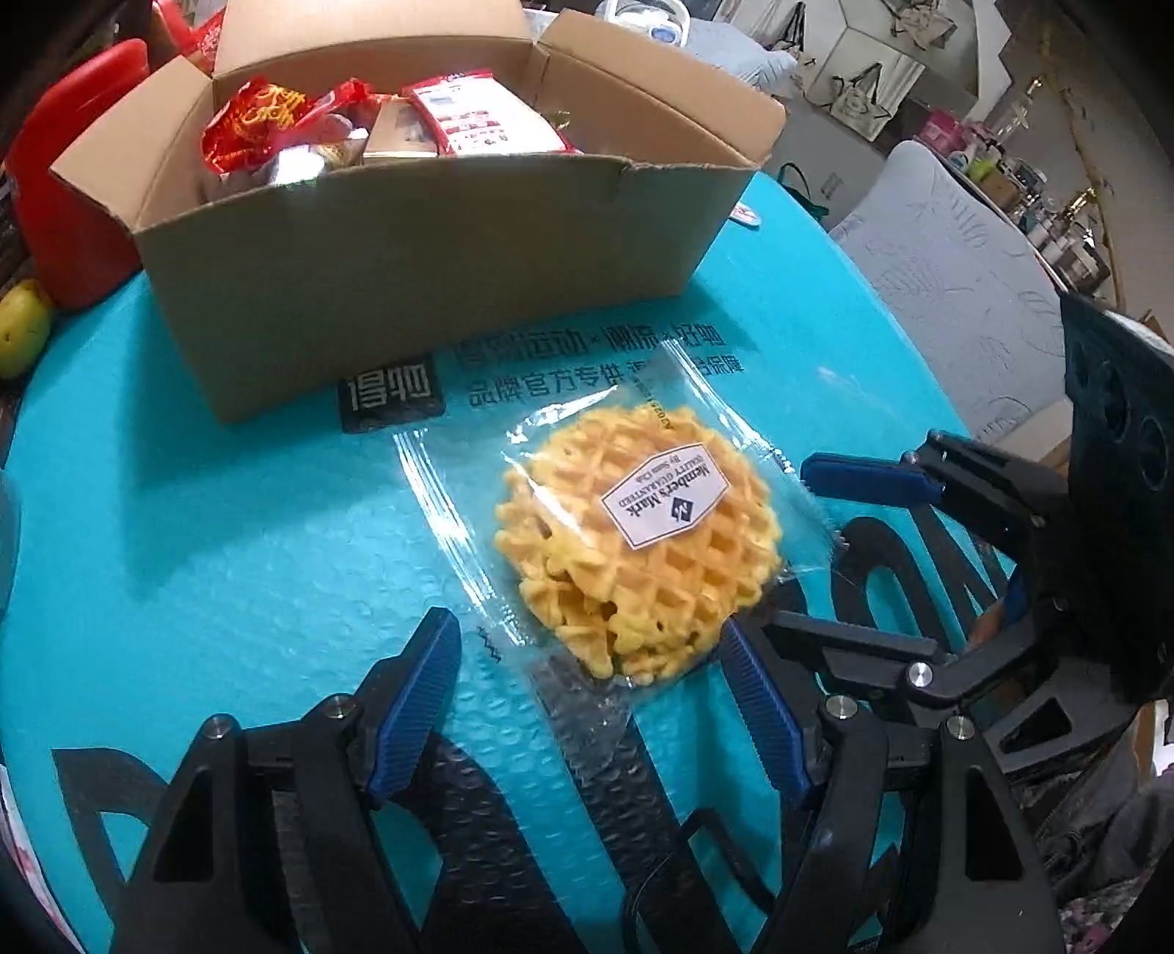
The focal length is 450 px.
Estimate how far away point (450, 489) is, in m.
0.140
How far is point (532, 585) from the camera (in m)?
0.116
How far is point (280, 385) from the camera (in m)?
0.126
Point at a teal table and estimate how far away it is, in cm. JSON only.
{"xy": [221, 529], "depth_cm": 11.0}
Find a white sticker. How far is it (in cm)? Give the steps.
Pixel: (665, 496)
Opposite edges: (644, 462), (689, 529)
Apparent span = √((689 − 644)² + (529 − 462)²) = 81 px
Physical span ≈ 2.3 cm
Distance from the camera = focal length × physical span / apparent span = 450 × 2.3 / 81 = 12.8 cm
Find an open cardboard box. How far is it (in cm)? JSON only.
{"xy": [441, 243], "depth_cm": 11.3}
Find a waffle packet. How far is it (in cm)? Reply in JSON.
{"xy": [632, 544], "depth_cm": 11.8}
